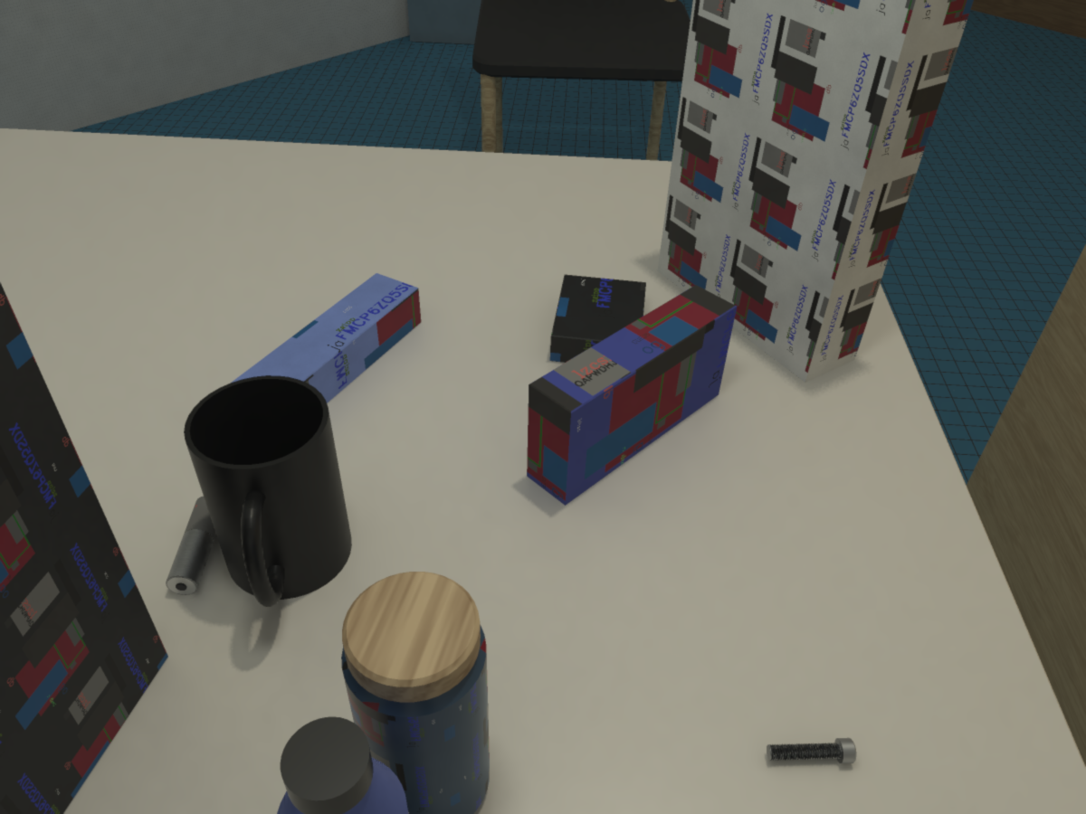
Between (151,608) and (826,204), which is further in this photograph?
(826,204)

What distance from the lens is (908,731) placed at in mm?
475

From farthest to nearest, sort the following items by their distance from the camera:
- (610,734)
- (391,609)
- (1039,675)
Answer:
(1039,675) → (610,734) → (391,609)

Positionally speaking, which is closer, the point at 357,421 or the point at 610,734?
the point at 610,734

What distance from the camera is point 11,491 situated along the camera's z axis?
1.170ft

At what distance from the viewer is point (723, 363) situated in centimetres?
65.9

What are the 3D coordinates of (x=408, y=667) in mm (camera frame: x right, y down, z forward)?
(-52, 101, 343)

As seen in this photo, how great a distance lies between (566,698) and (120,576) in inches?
9.46

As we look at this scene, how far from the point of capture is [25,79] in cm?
225.9

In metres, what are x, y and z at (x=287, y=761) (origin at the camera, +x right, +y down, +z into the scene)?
(-0.087, 0.121, 0.300)

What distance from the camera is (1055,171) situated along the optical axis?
2370mm

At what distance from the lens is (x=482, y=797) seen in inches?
17.01

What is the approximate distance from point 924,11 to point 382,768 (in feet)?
1.65

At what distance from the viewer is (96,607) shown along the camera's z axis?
42.4cm

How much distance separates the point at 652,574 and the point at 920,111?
1.139ft

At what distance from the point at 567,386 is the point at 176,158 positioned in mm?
637

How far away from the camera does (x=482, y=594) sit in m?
0.54
